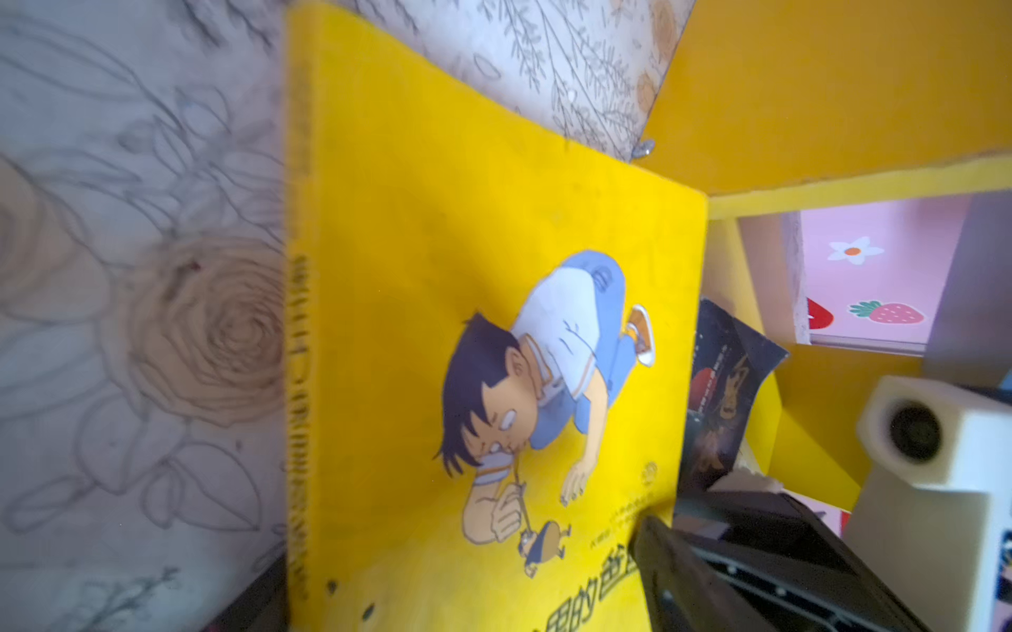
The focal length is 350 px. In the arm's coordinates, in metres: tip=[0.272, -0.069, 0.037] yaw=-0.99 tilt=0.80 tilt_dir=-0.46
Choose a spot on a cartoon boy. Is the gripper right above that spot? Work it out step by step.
Cartoon boy: pixel (561, 323)
Spot straight below the gripper: (484, 534)
Error right in the image: about 0.027 m
Error up in the image: about 0.052 m
Image right, in the arm's axes = (cos(yaw), sin(yaw)) = (cos(-0.99), sin(-0.99)) = (0.549, -0.836)
Image up, in the arm's axes = (-sin(yaw), cos(yaw)) = (0.836, 0.549)
Move = error right * image right + error up * image up = 0.027 * (0.549, -0.836) + 0.052 * (0.836, 0.549) = (0.058, 0.006) m
Goal = tip + move = (0.272, -0.069) + (0.058, 0.006) = (0.330, -0.063) m
Length of the move = sqrt(0.058^2 + 0.006^2) = 0.058 m
Lined up (within 0.02 m)? 0.058 >= 0.02, so no
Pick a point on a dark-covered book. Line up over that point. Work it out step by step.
Dark-covered book: pixel (722, 394)
Spot straight below the gripper: (484, 534)
Error right in the image: about 0.225 m
Error up in the image: about -0.004 m
Image right, in the arm's axes = (cos(yaw), sin(yaw)) = (cos(-0.99), sin(-0.99)) = (0.549, -0.836)
Image up, in the arm's axes = (-sin(yaw), cos(yaw)) = (0.836, 0.549)
Move = error right * image right + error up * image up = 0.225 * (0.549, -0.836) + (-0.004) * (0.836, 0.549) = (0.120, -0.190) m
Goal = tip + move = (0.272, -0.069) + (0.120, -0.190) = (0.392, -0.259) m
Length of the move = sqrt(0.120^2 + (-0.190)^2) = 0.225 m
Lined up before moving (within 0.02 m)? 0.225 >= 0.02, so no
